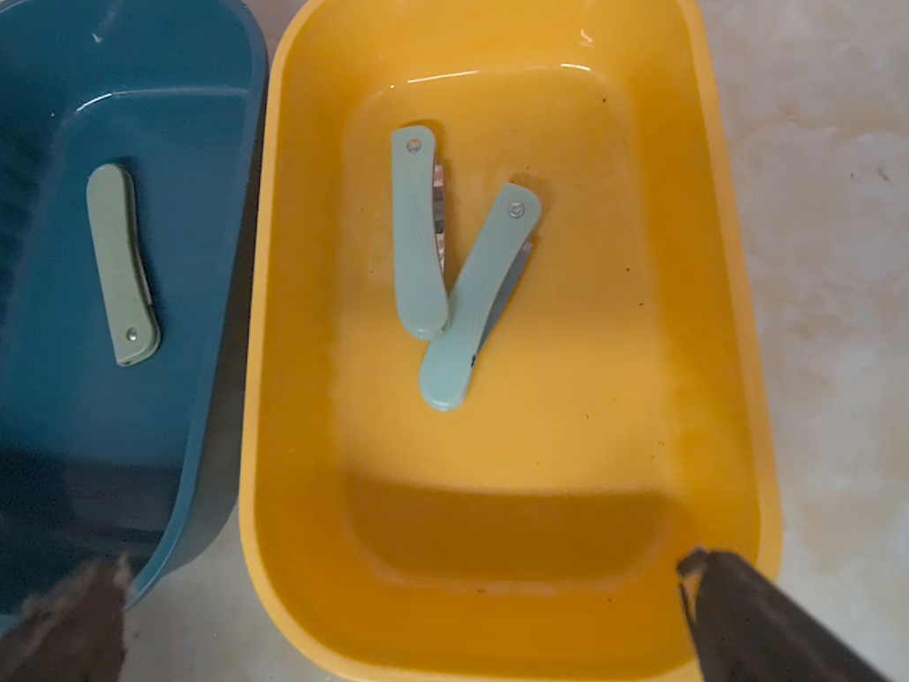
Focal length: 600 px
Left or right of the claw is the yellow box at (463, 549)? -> right
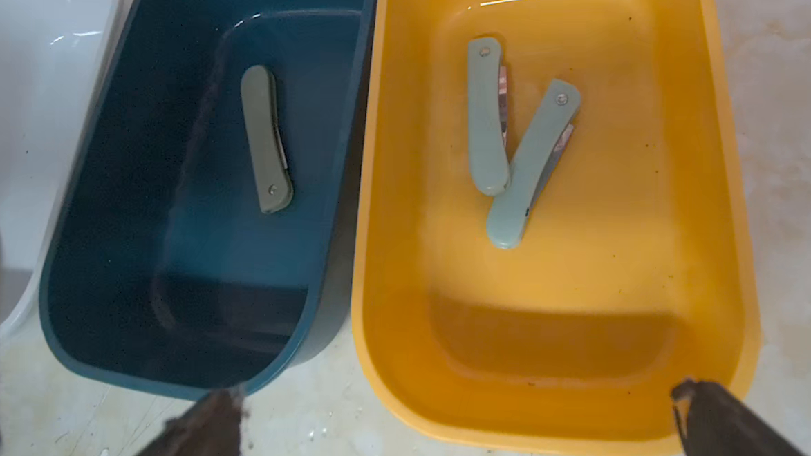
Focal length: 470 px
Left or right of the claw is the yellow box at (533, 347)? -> right
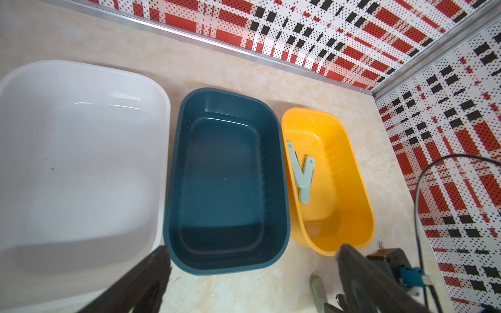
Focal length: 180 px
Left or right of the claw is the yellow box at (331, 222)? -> right
